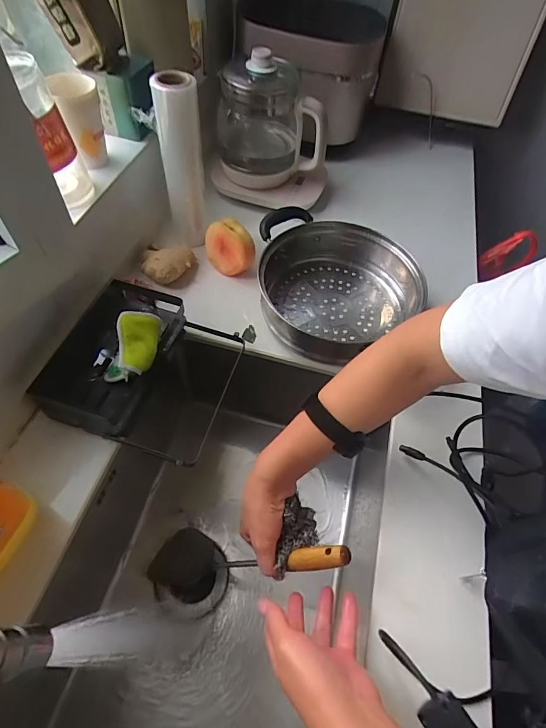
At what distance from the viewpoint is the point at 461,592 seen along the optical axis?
437mm

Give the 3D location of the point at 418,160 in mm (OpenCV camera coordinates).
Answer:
(387, -541, 1061)

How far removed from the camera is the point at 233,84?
0.647m

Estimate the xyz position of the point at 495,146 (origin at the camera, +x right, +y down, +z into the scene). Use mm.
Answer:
(582, -567, 1044)

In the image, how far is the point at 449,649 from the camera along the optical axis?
404mm

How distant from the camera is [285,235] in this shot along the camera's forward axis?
2.145 ft

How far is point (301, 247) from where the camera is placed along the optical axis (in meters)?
0.716

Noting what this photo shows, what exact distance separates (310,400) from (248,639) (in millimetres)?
396

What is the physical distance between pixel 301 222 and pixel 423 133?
1.971 feet

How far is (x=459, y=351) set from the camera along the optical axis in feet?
1.013

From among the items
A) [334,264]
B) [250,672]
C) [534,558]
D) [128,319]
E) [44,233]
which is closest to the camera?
[534,558]

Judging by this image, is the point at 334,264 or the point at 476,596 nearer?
the point at 476,596

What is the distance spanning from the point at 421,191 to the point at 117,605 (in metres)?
1.233

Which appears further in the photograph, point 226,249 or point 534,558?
point 226,249

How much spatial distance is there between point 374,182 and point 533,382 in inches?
37.41

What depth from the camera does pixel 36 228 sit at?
15.82 inches

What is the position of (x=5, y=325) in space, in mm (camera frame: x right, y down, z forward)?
(-329, -48, 491)

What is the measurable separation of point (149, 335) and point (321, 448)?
0.253 meters

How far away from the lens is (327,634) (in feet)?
1.340

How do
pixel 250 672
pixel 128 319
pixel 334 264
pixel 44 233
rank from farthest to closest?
pixel 334 264, pixel 250 672, pixel 128 319, pixel 44 233

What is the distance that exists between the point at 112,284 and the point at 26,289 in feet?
0.406

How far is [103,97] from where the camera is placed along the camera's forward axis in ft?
2.008

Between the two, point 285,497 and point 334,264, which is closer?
point 285,497
